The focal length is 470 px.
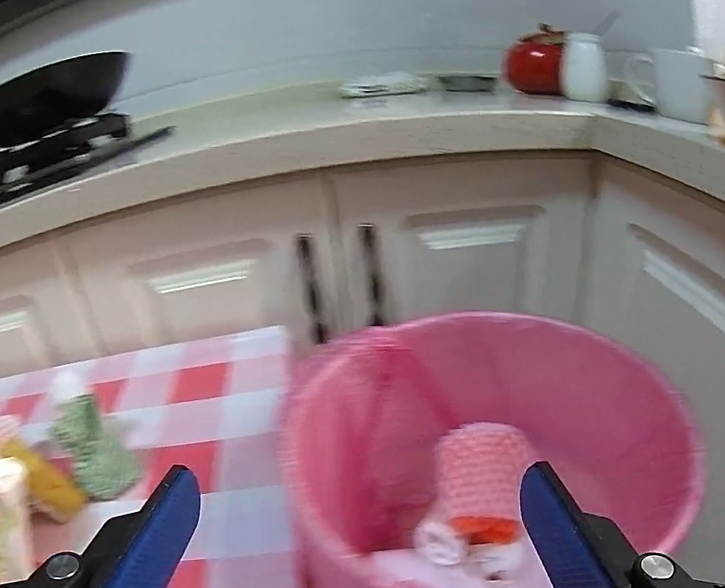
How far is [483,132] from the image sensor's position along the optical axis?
41.5cm

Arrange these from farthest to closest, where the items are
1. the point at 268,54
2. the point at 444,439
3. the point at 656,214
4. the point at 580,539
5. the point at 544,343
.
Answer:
the point at 268,54, the point at 656,214, the point at 444,439, the point at 544,343, the point at 580,539

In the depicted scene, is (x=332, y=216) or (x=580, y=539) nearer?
(x=580, y=539)

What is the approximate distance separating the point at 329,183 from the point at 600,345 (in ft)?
0.945

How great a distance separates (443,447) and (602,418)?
12.5 cm

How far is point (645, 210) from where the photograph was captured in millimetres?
396

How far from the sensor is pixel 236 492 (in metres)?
0.293

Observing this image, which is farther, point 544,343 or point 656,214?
point 656,214

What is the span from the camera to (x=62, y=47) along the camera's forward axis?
0.777 m

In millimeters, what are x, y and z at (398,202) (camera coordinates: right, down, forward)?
(36, -93, 468)

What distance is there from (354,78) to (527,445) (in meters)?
0.831

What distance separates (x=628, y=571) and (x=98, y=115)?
0.830 metres

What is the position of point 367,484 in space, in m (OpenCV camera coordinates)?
(0.004, 0.146, 0.341)

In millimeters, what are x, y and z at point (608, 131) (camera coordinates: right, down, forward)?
(238, -165, 394)

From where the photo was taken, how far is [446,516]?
1.033ft

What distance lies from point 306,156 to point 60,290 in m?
0.313

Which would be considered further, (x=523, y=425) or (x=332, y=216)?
(x=332, y=216)

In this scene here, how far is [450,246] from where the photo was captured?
497 mm

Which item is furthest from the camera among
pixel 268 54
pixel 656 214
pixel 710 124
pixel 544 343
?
pixel 268 54

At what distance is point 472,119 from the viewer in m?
0.408

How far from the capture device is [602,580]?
0.207 feet

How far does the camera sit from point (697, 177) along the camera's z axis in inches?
11.21

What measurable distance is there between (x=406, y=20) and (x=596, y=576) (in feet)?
3.390
